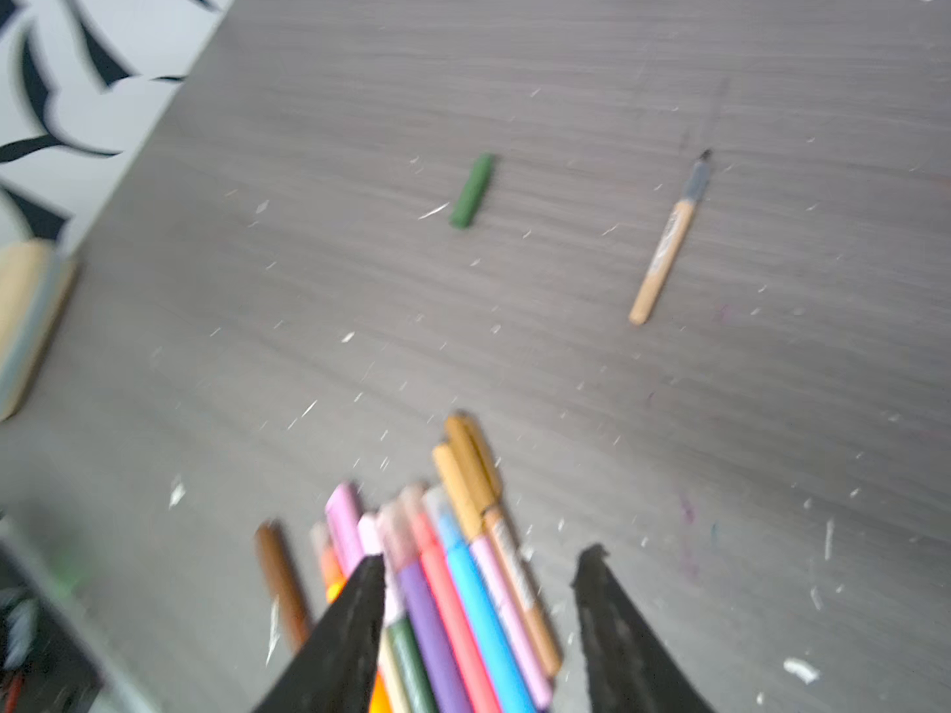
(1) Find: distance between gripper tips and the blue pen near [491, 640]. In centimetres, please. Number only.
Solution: 17.6
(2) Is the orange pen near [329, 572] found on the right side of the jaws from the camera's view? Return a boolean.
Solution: False
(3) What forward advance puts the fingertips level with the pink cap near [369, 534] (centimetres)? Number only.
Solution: 13.0
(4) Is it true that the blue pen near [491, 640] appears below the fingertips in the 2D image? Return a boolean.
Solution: True
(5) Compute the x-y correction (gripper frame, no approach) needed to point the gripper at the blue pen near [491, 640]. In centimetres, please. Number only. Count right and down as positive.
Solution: (0.6, 15.8)
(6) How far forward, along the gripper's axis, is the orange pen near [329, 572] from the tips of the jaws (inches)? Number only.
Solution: 4.7
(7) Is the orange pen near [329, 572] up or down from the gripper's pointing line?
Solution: down
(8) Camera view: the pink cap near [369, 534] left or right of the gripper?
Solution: left
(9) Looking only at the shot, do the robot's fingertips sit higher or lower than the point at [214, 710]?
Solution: Higher
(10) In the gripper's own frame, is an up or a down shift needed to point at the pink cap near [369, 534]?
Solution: down
